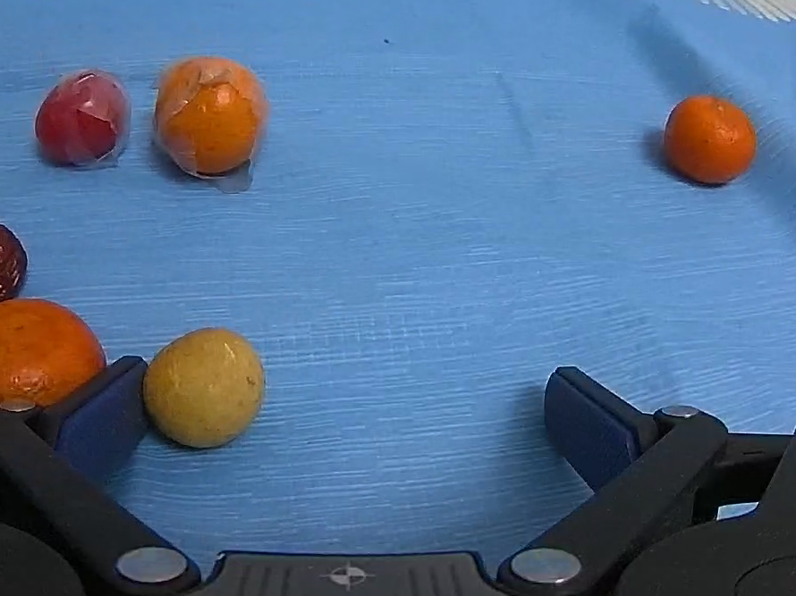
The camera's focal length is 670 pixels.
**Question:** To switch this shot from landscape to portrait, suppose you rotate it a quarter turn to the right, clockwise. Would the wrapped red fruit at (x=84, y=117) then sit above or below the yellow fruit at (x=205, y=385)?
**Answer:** Above.

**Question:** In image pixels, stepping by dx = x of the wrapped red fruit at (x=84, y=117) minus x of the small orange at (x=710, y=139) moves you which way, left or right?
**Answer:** Left.

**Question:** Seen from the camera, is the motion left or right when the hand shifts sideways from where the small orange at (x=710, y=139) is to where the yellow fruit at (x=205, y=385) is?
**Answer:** Left.

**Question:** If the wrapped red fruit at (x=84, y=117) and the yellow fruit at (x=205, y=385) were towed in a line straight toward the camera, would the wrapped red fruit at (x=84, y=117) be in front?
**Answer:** No.

